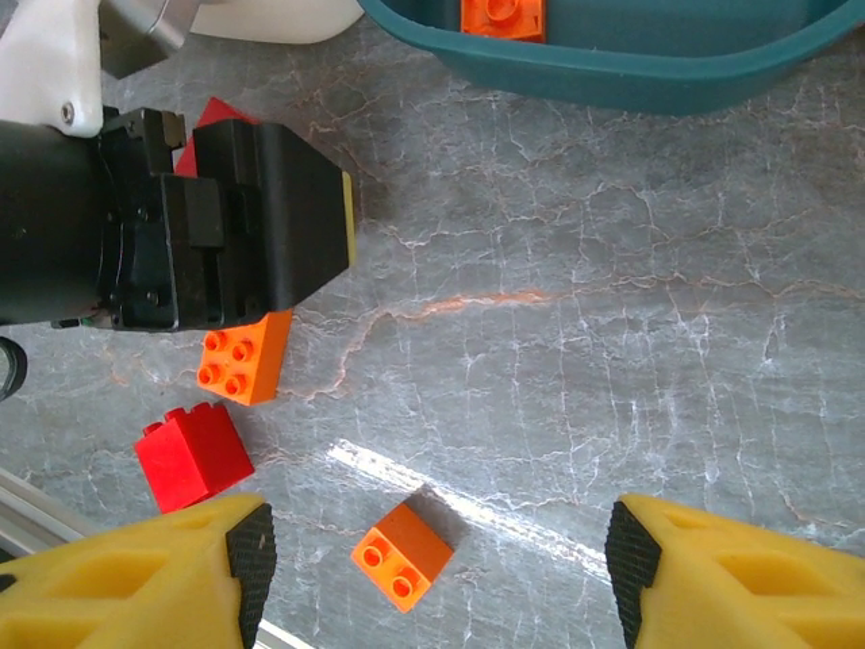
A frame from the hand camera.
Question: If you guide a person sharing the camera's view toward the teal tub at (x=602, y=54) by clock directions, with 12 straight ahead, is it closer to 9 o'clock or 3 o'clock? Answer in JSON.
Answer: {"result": "3 o'clock"}

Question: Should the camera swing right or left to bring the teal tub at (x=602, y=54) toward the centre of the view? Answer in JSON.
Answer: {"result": "right"}

